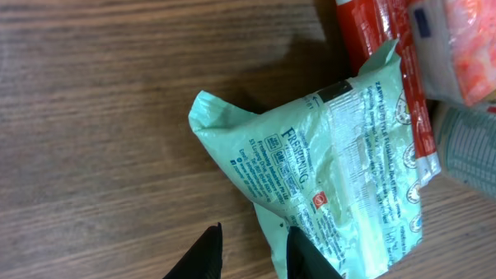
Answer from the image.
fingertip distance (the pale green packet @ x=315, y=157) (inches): 1.4
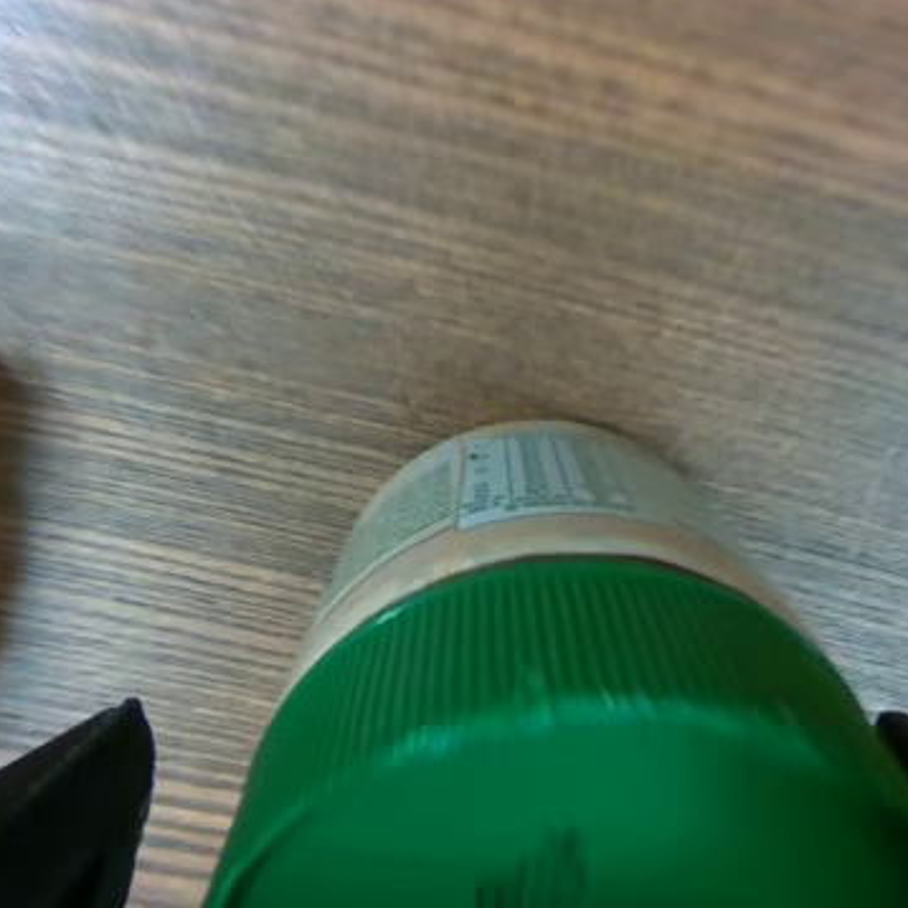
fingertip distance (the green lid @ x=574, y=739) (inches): 1.5
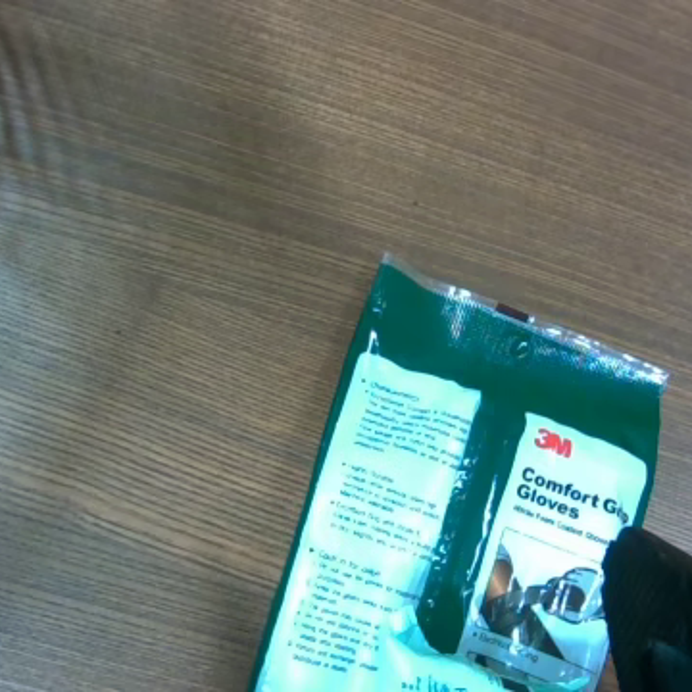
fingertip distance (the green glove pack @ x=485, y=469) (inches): 6.5
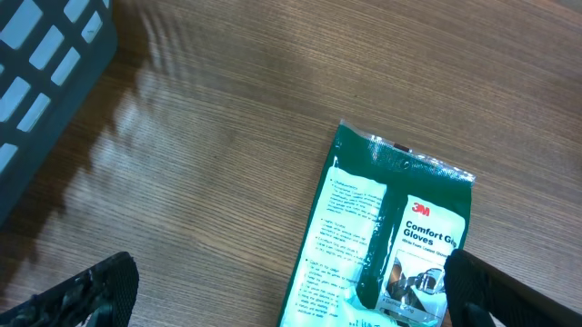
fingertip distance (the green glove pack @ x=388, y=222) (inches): 6.5
